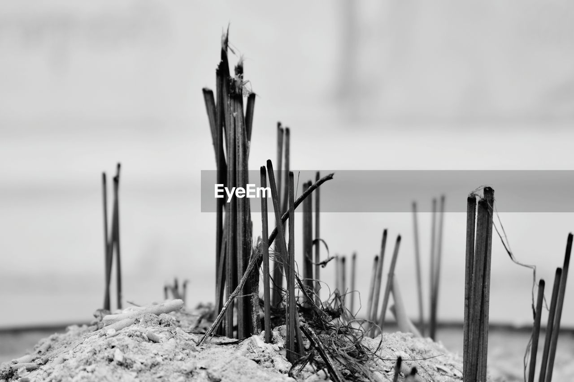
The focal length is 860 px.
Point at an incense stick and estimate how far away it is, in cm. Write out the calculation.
Position in the image: (482, 287)
Edges: (479, 379), (485, 187)
Span in the image = √((485 - 479)² + (379 - 187)²) = 192 px
True span ≈ 6.2 cm
Depth = focal length · true span / span in the image = 860 · 6.2 / 192 = 27.8 cm
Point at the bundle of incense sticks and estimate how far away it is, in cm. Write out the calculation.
Position in the image: (233, 177)
Edges: (226, 34), (240, 337)
Span in the image = √((240 - 226)² + (337 - 34)²) = 303 px
True span ≈ 11.1 cm
Depth = focal length · true span / span in the image = 860 · 11.1 / 303 = 31.5 cm
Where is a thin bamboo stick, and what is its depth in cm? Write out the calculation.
Position in the image: (221, 180)
Edges: (219, 334), (221, 63)
Span in the image = √((221 - 219)² + (334 - 63)²) = 271 px
True span ≈ 10.2 cm
Depth = focal length · true span / span in the image = 860 · 10.2 / 271 = 32.4 cm
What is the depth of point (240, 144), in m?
0.311
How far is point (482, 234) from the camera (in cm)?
27.3
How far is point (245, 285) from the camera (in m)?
0.309
